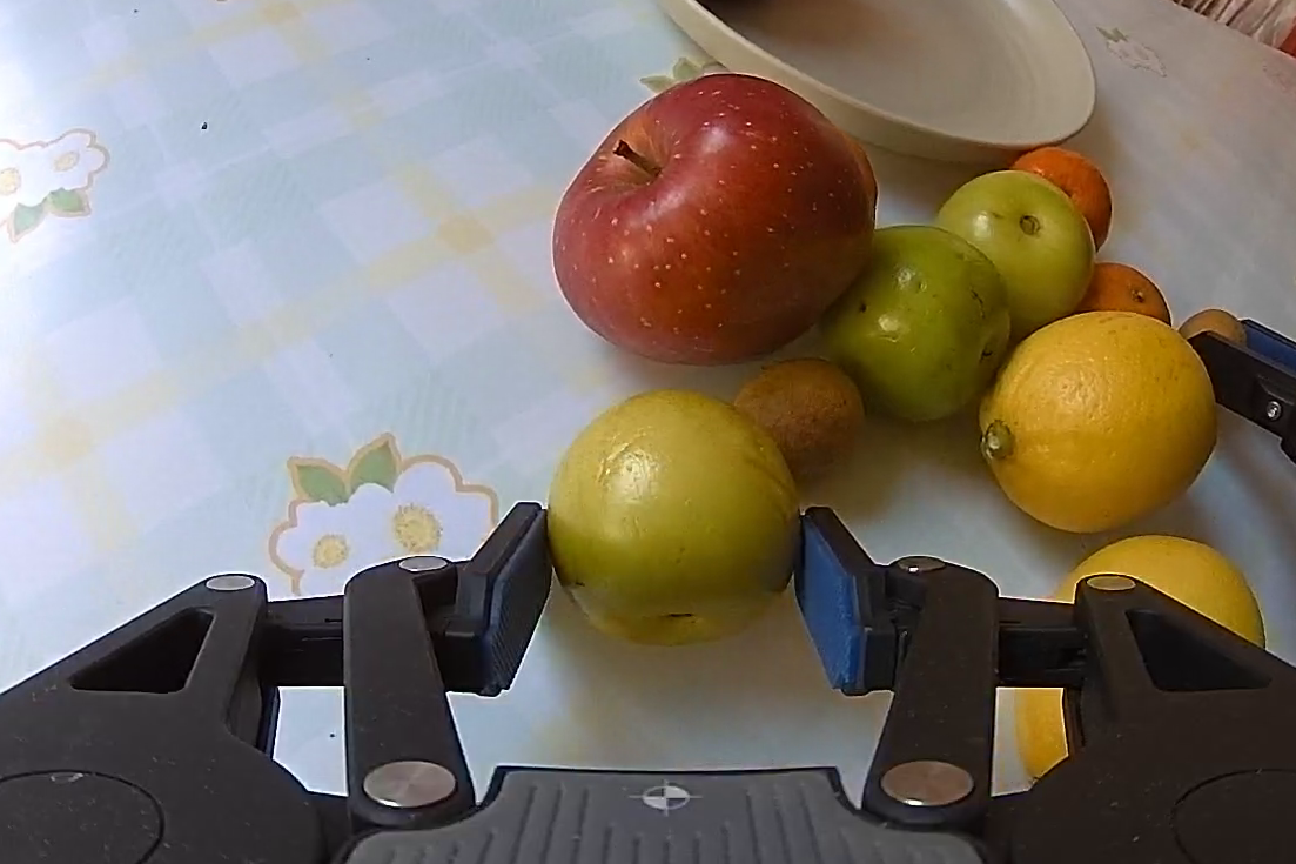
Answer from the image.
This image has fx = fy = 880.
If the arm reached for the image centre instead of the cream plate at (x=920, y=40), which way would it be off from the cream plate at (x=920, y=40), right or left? Left
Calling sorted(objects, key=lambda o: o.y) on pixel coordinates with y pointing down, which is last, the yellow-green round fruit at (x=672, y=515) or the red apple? The yellow-green round fruit
